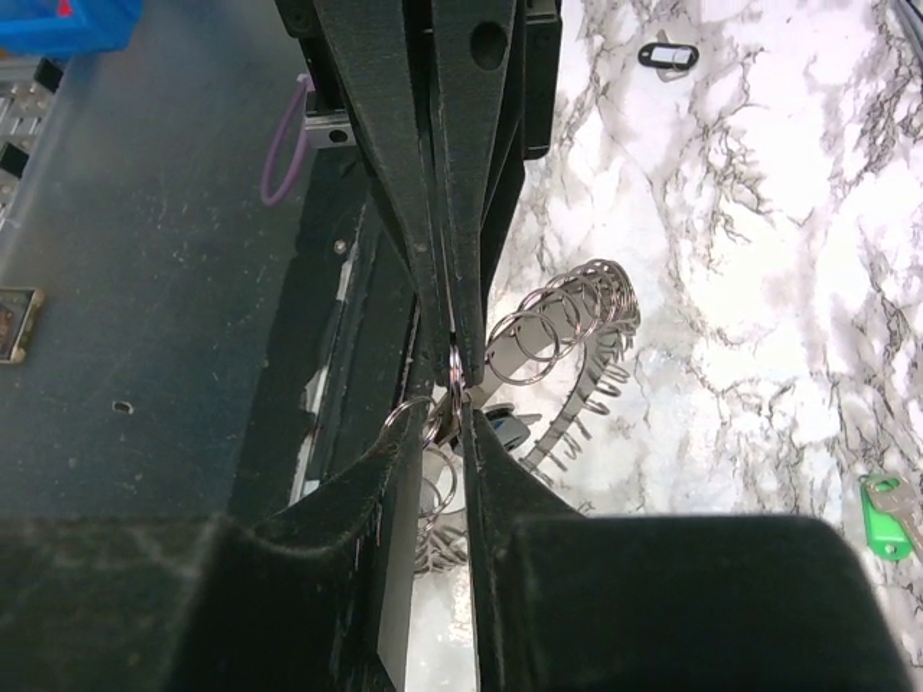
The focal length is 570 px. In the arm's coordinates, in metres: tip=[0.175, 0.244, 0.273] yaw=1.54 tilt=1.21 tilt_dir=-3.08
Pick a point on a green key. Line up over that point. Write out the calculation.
Green key: at (886, 537)
Spot straight below the gripper: (547, 494)
Offset right in the picture ≈ 0.199 m
Offset up in the picture ≈ -0.031 m
Picture right, in the arm's axes = (cos(yaw), sin(yaw)) = (cos(1.54), sin(1.54)) = (0.031, 1.000)
Picture up, in the arm's axes = (-sin(yaw), cos(yaw)) = (-1.000, 0.031)
Move = offset right * picture right + offset up * picture up = 0.199 * (0.031, 1.000) + (-0.031) * (-1.000, 0.031) = (0.037, 0.198) m
Target = tip + move = (0.175, 0.244) + (0.037, 0.198) = (0.212, 0.442) m
Length of the move = sqrt(0.037^2 + 0.198^2) = 0.201 m
Lined up before moving (within 0.02 m)? 0.201 >= 0.02, so no
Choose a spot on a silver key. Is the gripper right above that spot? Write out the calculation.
Silver key: at (891, 496)
Spot straight below the gripper: (547, 494)
Offset right in the picture ≈ 0.207 m
Offset up in the picture ≈ -0.008 m
Picture right, in the arm's axes = (cos(yaw), sin(yaw)) = (cos(1.54), sin(1.54)) = (0.031, 1.000)
Picture up, in the arm's axes = (-sin(yaw), cos(yaw)) = (-1.000, 0.031)
Move = offset right * picture right + offset up * picture up = 0.207 * (0.031, 1.000) + (-0.008) * (-1.000, 0.031) = (0.014, 0.207) m
Target = tip + move = (0.175, 0.244) + (0.014, 0.207) = (0.189, 0.451) m
Length of the move = sqrt(0.014^2 + 0.207^2) = 0.207 m
Lined up (within 0.02 m)? 0.207 >= 0.02, so no
